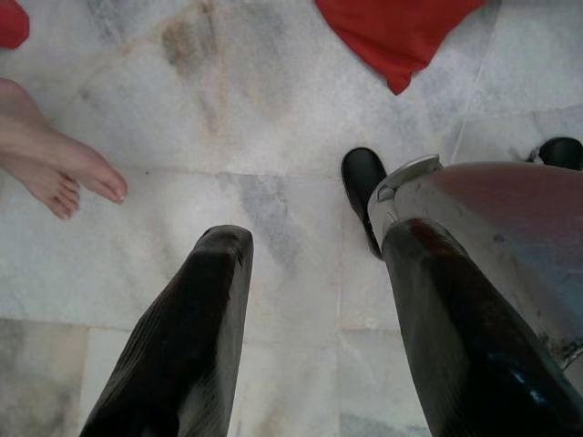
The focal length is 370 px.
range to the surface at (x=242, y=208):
645 mm
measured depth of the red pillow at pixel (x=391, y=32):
496 mm
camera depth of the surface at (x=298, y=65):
589 mm
